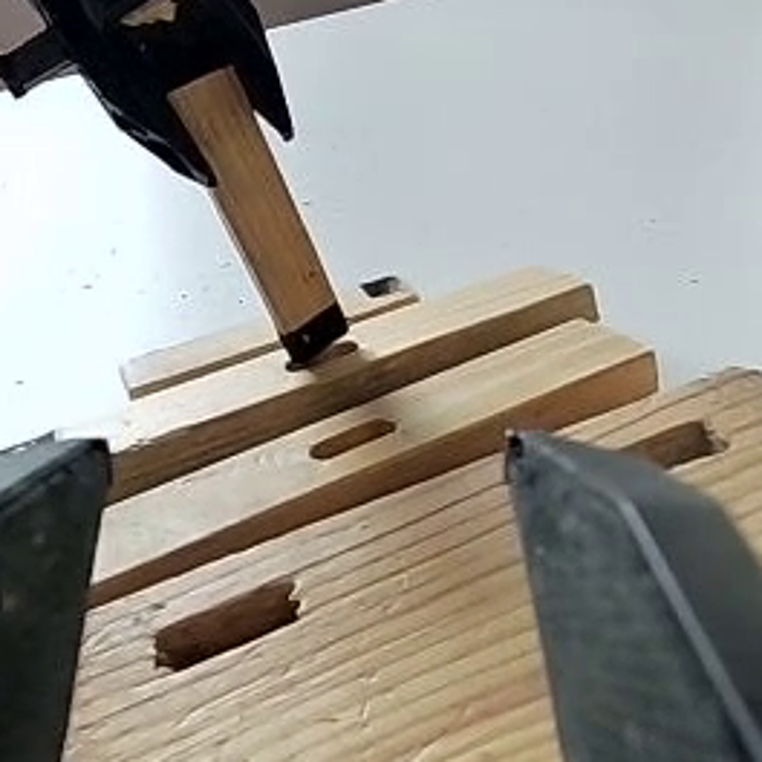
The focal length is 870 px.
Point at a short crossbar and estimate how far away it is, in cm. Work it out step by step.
Pixel: (255, 197)
Edge pixels: (200, 77), (322, 351)
Span in pixels = √((322 - 200)² + (351 - 77)²) = 300 px
Physical span ≈ 9.9 cm
Distance from the camera = focal length × physical span / span in pixels = 870 × 9.9 / 300 = 28.7 cm
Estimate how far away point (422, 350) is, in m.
0.305
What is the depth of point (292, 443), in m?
0.279
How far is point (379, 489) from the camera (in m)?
0.260
